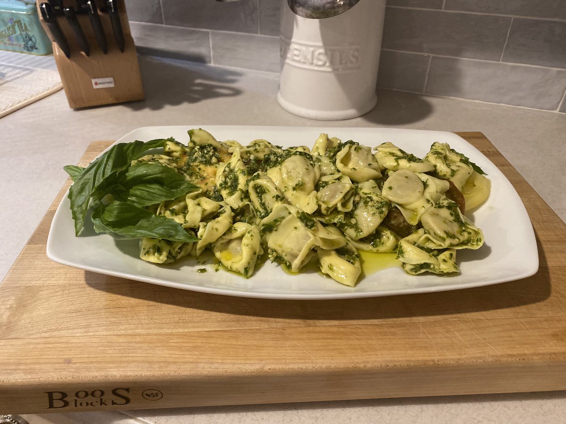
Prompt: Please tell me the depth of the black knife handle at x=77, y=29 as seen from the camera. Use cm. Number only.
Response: 65.6

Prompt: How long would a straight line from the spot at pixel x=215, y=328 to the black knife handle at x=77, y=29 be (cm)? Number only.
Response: 41.8

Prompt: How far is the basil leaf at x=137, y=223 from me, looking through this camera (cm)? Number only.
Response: 43.7

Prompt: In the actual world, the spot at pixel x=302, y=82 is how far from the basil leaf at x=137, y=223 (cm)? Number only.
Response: 32.5

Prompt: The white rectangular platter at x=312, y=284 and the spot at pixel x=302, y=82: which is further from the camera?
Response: spot at pixel x=302, y=82

